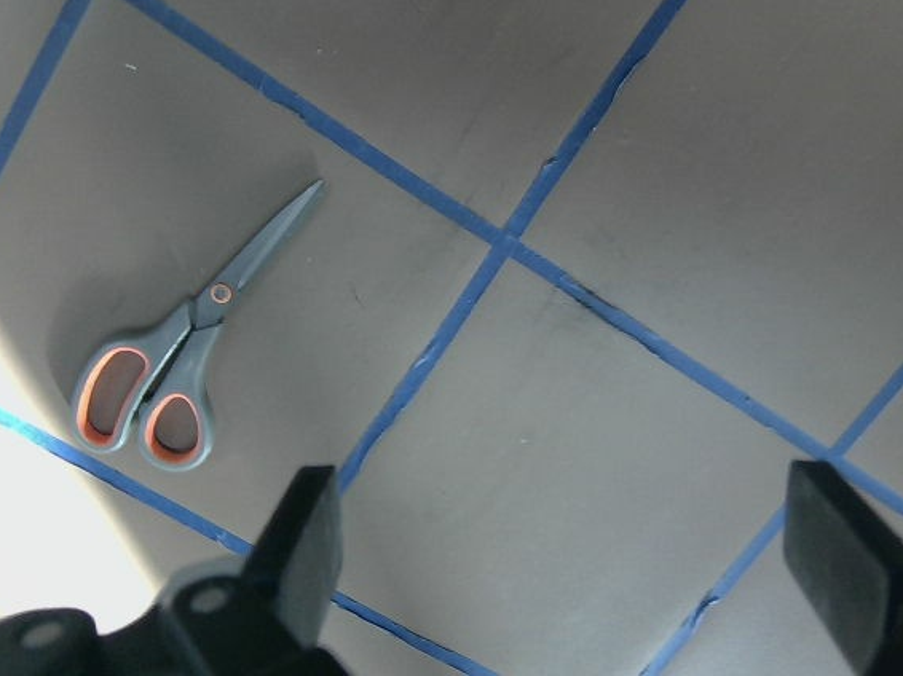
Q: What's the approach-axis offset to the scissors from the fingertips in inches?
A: 9.0 inches.
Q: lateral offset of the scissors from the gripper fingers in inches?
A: Left 8.3 inches.
